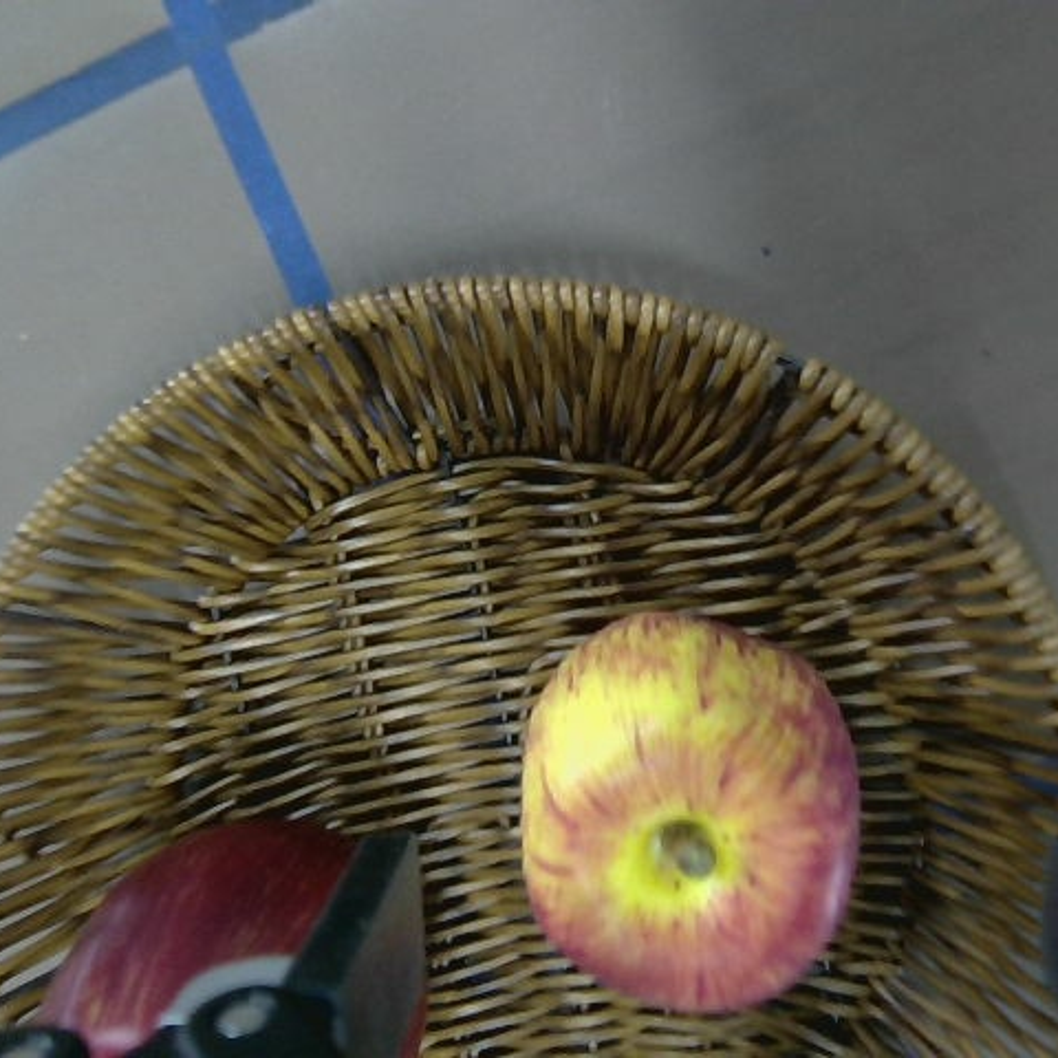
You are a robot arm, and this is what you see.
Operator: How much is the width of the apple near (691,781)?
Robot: I'd estimate 6.8 cm.
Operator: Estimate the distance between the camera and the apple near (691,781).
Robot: Maybe 19.7 cm.
